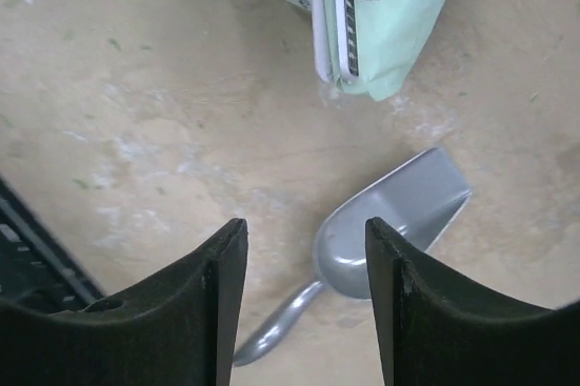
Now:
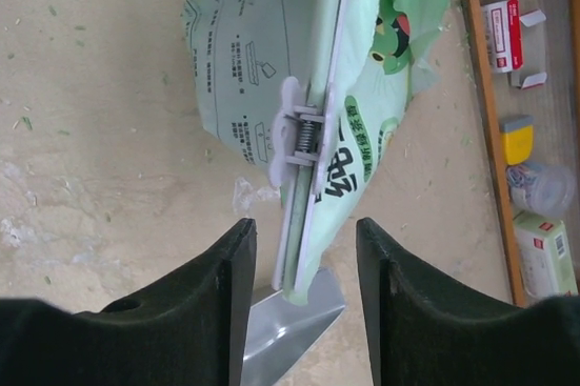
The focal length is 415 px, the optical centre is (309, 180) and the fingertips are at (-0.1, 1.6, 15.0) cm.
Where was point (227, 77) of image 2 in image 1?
out of view
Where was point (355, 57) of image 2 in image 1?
out of view
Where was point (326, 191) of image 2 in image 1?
out of view
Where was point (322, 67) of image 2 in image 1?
out of view
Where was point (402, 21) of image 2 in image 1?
out of view
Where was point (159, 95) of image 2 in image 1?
out of view
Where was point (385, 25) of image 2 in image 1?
out of view
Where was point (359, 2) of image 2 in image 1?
out of view
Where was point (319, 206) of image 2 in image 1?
[377, 5]
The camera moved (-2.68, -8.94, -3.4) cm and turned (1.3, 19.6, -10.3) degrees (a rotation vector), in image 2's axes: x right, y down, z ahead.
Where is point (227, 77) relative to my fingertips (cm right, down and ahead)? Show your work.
Match in image 1: out of view, so can't triangulate
Depth by eye ≈ 24.8 cm
Right of the camera = (x - centre x) * depth / focal length = (227 - 309) * 24.8 / 415 = -4.9 cm
Down from the camera = (y - centre y) * depth / focal length = (77 - 180) * 24.8 / 415 = -6.2 cm
Offset = (right, down, depth) - fingertips = (-4.9, -6.2, 24.8) - (-0.1, 1.6, 15.0) = (-4.8, -7.8, 9.8) cm
If I closed now, would that point be between the fingertips? no
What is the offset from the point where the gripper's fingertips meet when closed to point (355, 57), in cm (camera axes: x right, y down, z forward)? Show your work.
Match in image 1: out of view, so can't triangulate
Depth by eye ≈ 21.3 cm
Right of the camera = (x - centre x) * depth / focal length = (355 - 309) * 21.3 / 415 = 2.4 cm
Down from the camera = (y - centre y) * depth / focal length = (57 - 180) * 21.3 / 415 = -6.3 cm
Offset = (right, down, depth) - fingertips = (2.4, -6.3, 21.3) - (-0.1, 1.6, 15.0) = (2.5, -7.9, 6.3) cm
If I closed now, would that point be between the fingertips? no
